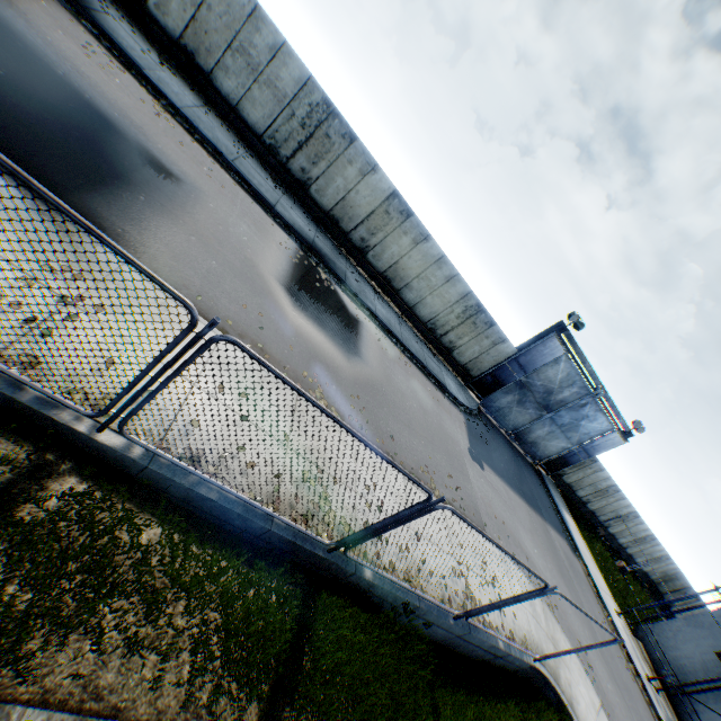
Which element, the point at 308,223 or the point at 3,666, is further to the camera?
the point at 308,223

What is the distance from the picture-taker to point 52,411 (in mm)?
3857

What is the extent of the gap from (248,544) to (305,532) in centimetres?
85

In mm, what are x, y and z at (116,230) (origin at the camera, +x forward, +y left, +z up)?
(6348, 4295, 2291)

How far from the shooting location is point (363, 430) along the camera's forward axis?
30.4 feet

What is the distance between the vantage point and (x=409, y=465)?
10.2m

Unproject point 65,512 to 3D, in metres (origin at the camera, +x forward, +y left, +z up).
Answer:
(3.63, 2.97, -1.53)

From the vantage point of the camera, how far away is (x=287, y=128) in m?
13.7

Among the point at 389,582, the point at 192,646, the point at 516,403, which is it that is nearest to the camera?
the point at 192,646

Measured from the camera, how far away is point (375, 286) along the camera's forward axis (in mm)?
17375

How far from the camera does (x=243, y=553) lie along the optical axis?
5.05 meters

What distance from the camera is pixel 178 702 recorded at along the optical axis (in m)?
3.50

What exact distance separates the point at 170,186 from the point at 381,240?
9.56m

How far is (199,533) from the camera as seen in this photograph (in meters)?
4.75

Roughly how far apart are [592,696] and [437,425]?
9114 millimetres

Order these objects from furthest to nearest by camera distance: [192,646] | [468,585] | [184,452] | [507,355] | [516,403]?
1. [516,403]
2. [507,355]
3. [468,585]
4. [184,452]
5. [192,646]

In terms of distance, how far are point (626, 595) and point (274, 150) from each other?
3217 centimetres

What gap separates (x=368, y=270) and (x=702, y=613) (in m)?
25.4

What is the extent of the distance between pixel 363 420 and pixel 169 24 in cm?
1450

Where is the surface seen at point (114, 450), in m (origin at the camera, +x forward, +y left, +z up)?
(4.14, 2.83, -1.03)

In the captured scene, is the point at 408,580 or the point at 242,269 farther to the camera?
the point at 242,269

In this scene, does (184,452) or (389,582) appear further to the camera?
(389,582)

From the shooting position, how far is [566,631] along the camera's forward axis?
12.7m
